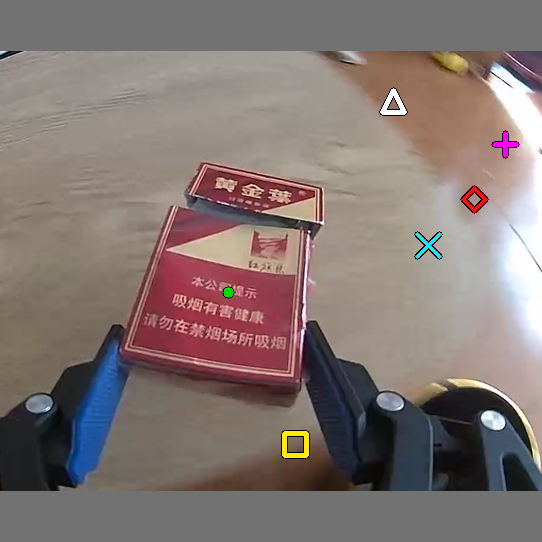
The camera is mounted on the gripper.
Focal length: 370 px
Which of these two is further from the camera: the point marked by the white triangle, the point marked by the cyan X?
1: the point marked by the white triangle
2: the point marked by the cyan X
1
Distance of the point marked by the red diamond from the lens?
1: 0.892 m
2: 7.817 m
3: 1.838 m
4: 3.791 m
1
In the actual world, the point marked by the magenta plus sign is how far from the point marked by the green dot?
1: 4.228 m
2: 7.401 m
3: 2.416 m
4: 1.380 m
4
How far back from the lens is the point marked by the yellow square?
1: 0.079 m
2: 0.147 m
2
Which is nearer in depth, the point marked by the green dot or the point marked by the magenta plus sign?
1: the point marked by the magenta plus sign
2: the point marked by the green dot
2
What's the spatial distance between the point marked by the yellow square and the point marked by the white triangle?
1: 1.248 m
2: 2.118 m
1
